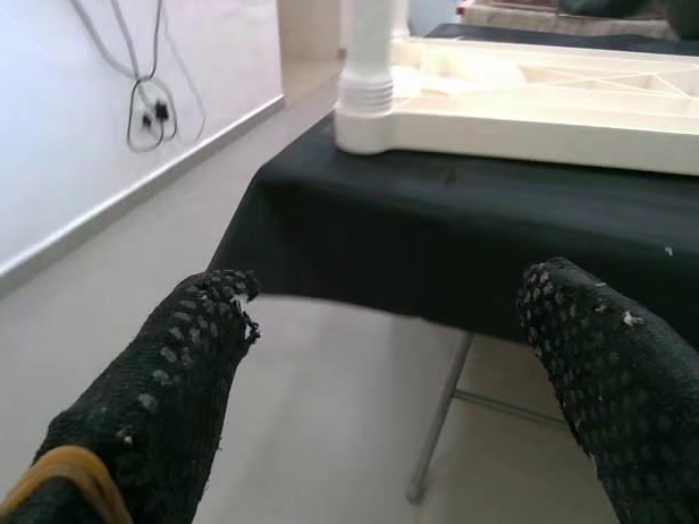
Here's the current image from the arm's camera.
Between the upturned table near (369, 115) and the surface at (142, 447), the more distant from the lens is the upturned table near (369, 115).
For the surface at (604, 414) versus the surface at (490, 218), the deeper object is the surface at (490, 218).
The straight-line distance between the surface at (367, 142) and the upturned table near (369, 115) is 2.4 centimeters.
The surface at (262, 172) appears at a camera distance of 37.1 centimeters.
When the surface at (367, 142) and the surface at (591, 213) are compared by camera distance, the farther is the surface at (367, 142).
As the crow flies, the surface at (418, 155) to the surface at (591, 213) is 14.2 centimeters.
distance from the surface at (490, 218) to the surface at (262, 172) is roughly 18.2 centimeters
